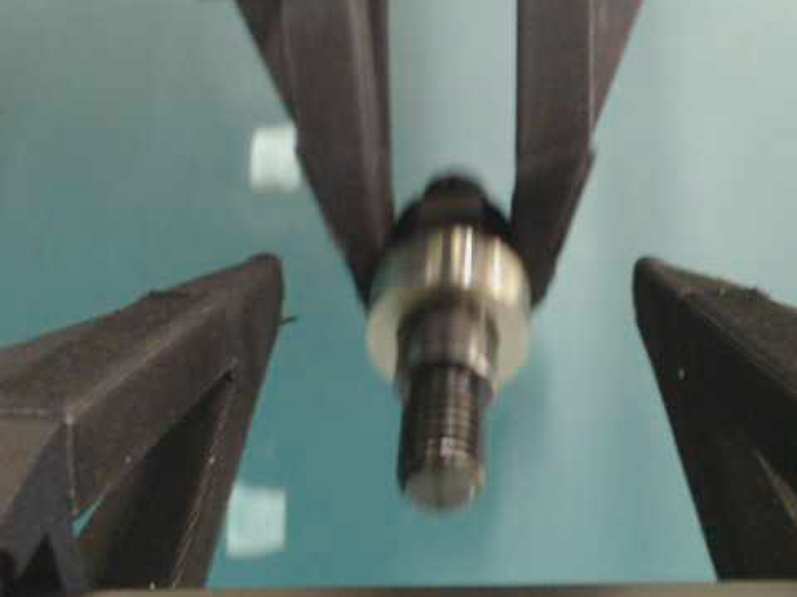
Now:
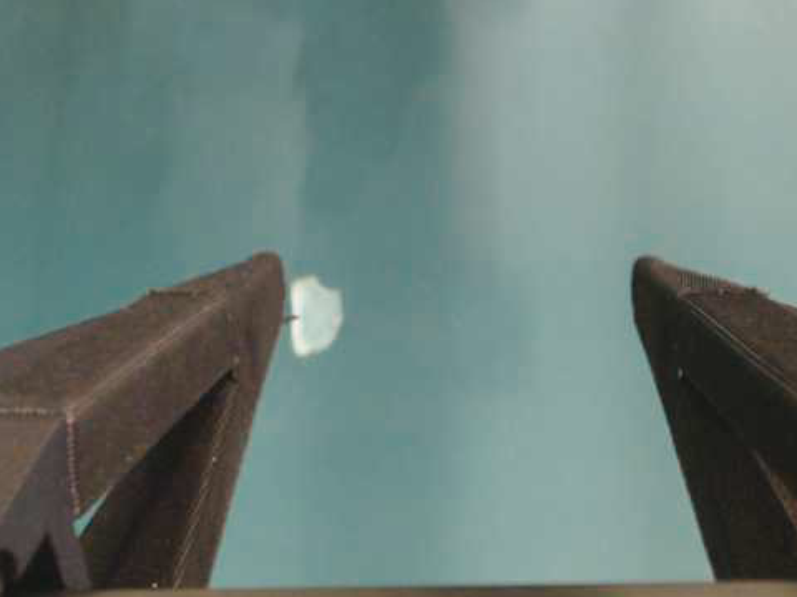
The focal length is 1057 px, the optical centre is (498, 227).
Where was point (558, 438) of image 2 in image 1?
out of view
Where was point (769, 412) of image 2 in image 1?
on the gripper
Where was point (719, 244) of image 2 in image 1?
out of view
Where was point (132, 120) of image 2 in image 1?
out of view
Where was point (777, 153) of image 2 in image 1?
out of view
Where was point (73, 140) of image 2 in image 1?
out of view
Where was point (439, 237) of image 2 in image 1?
out of view
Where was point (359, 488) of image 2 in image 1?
out of view
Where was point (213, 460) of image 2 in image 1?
on the gripper
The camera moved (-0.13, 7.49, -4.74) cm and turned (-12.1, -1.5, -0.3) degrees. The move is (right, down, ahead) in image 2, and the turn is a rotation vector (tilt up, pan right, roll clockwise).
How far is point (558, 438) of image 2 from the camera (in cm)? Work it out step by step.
Same point in image 1: out of view, so can't triangulate
Estimated depth ≈ 21.6 cm
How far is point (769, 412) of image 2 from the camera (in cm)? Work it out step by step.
Same point in image 1: it moves with the camera, so can't triangulate
Estimated depth ≈ 9.4 cm
